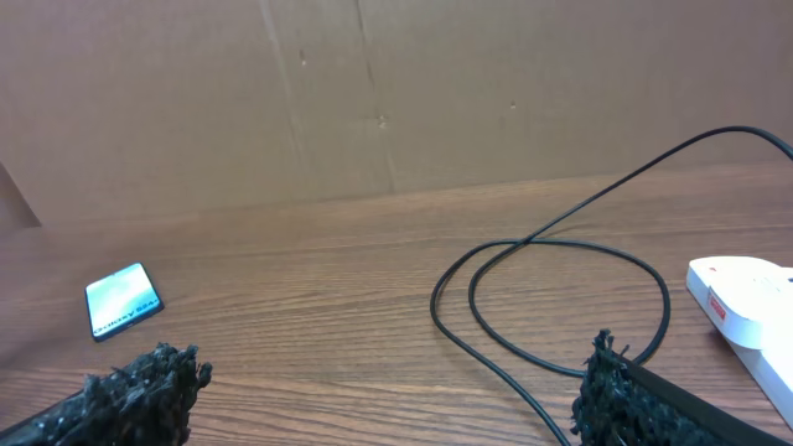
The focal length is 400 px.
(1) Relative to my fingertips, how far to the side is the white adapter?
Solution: Right 0.233 metres
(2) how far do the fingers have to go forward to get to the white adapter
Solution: ~0.157 metres
